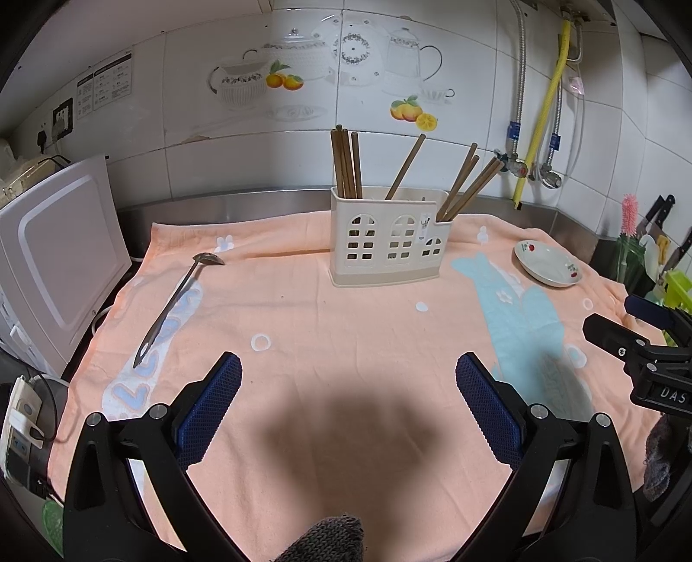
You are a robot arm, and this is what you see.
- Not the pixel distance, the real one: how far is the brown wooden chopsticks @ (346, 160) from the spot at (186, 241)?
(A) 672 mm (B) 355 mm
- B
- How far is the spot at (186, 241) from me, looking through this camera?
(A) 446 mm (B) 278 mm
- A
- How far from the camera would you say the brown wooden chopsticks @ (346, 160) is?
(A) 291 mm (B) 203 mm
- A
